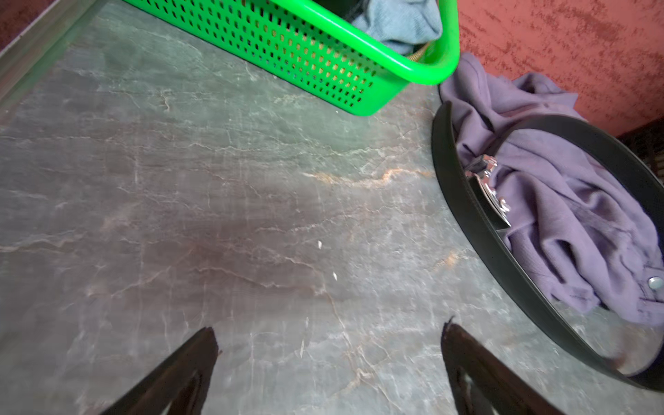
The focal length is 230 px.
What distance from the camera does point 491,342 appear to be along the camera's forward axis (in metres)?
0.240

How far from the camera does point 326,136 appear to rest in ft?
0.832

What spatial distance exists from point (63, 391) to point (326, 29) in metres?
0.267

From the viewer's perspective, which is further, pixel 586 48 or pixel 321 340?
pixel 586 48

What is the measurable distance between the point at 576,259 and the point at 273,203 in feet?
1.104

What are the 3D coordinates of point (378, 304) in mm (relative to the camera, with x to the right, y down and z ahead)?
(44, 83, 209)

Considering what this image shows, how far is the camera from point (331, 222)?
0.220 m

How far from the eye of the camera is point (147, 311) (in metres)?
0.150

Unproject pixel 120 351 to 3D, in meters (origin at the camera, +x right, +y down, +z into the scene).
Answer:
(-0.126, 0.082, 0.140)

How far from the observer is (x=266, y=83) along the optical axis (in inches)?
9.79

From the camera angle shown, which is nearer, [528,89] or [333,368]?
[333,368]

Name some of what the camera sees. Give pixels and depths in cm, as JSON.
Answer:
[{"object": "belt", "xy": [464, 212], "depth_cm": 27.0}, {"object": "trousers", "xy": [560, 215], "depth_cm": 26.0}]

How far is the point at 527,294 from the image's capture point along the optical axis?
255 mm

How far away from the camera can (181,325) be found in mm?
154

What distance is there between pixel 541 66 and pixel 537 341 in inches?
17.54

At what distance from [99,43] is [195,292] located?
0.216m

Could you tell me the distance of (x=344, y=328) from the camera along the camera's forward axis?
19.2 centimetres

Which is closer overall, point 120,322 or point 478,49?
point 120,322
